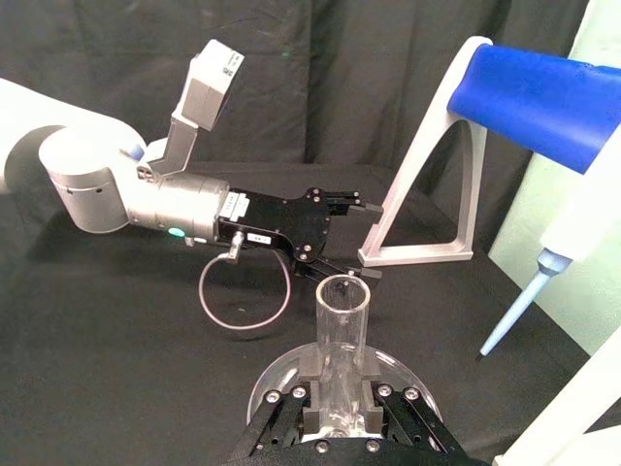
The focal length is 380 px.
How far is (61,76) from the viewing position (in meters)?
0.651

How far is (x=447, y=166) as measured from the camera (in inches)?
33.79

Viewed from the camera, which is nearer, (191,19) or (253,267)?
(253,267)

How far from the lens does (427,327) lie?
41.7 centimetres

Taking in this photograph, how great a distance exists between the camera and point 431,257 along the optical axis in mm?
521

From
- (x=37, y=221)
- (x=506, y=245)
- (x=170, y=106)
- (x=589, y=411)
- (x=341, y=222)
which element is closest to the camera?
(x=589, y=411)

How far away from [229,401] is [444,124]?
0.348 metres

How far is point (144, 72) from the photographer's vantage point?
2.173 ft

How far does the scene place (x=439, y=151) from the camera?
837 millimetres

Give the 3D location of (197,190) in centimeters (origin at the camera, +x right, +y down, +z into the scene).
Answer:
(-9.7, -3.7, 32.9)

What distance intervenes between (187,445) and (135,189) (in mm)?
206

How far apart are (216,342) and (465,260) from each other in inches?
14.21

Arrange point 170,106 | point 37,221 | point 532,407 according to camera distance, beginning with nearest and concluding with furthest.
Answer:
point 532,407
point 170,106
point 37,221

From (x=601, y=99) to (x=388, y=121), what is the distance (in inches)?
21.33

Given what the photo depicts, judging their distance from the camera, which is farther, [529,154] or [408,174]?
[529,154]

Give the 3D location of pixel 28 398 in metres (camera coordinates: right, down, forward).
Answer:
(-0.222, 0.130, 0.299)

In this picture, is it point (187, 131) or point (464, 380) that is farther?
point (464, 380)

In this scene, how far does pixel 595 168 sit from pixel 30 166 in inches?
17.22

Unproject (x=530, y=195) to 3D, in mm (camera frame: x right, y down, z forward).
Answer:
(474, -82, 816)

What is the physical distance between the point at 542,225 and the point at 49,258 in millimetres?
878

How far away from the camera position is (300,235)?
1.095ft

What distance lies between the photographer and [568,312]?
0.760 meters

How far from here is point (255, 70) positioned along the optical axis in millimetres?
682
